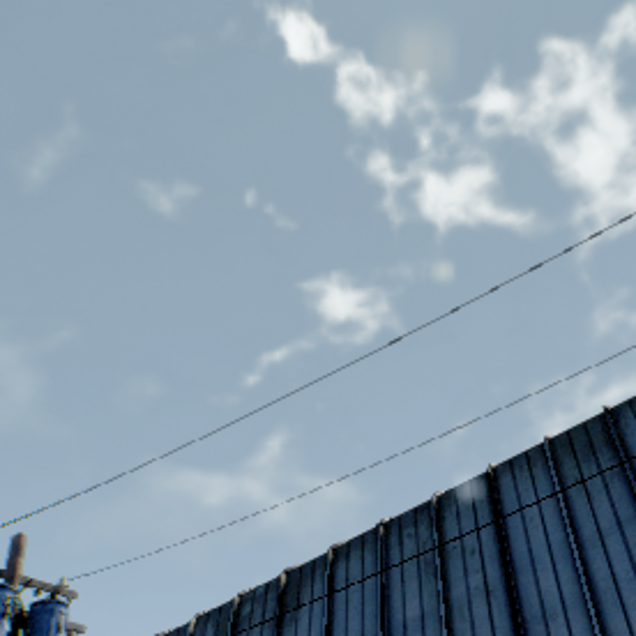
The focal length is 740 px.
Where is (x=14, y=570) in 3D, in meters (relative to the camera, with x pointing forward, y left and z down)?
(11.71, 4.37, 3.80)

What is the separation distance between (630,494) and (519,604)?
114 inches

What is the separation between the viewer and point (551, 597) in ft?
40.6

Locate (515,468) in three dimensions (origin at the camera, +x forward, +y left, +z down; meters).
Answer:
(15.17, -4.24, 3.29)

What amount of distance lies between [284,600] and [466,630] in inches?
213

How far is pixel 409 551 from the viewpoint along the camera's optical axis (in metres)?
15.6

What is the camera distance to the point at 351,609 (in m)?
15.5

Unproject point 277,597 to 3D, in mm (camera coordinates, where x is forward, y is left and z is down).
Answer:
(17240, 868, 6590)

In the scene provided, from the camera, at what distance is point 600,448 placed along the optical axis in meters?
14.0

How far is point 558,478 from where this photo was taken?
1418 centimetres

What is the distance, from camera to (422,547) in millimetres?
15397

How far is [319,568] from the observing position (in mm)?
17183

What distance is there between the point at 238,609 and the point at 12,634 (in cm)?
869

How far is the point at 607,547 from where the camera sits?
12302 millimetres

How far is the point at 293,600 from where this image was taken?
55.8 ft

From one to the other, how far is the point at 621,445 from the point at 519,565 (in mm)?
3060
